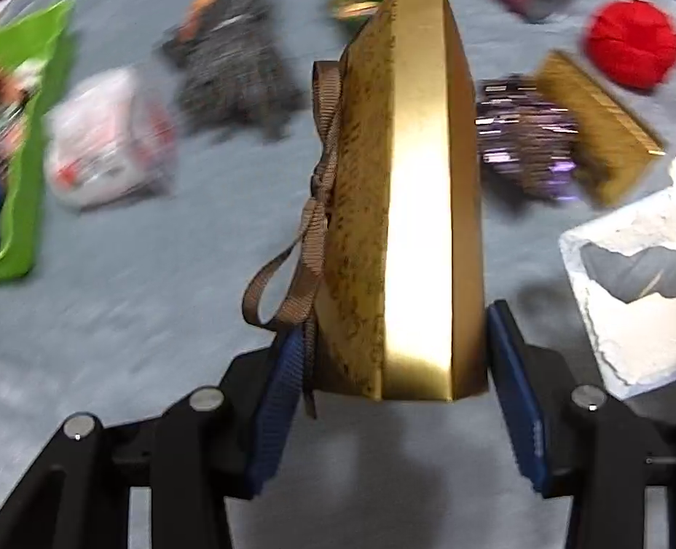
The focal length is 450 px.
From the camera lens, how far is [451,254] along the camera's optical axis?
7.8 centimetres

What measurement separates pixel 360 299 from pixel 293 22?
0.30 metres

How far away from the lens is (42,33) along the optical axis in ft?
0.93

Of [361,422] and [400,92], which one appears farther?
[361,422]

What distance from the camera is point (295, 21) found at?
12.14 inches

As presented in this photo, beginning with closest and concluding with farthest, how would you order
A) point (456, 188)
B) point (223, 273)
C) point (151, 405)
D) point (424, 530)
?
point (456, 188) → point (424, 530) → point (151, 405) → point (223, 273)

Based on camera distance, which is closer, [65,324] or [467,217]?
[467,217]

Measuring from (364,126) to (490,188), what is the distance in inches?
6.92

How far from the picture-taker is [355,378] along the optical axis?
83 millimetres

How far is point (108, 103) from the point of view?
20.0 cm

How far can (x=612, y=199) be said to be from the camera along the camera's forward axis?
23.5cm

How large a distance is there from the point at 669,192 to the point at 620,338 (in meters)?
0.05

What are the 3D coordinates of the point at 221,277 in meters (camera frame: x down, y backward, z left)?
(0.002, -0.229, 0.061)

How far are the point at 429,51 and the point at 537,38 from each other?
0.29 meters

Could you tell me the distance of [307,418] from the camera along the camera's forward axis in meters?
0.20

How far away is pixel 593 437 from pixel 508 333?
37 millimetres

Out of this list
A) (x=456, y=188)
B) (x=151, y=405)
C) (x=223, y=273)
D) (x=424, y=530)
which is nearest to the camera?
(x=456, y=188)

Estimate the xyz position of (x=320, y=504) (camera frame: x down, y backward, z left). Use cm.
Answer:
(10.6, -18.5, 1.1)

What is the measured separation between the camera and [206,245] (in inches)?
9.30

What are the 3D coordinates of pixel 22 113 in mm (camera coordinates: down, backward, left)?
(-113, -279, 261)

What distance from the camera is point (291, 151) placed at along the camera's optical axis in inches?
10.20

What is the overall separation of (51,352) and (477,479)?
0.23 metres
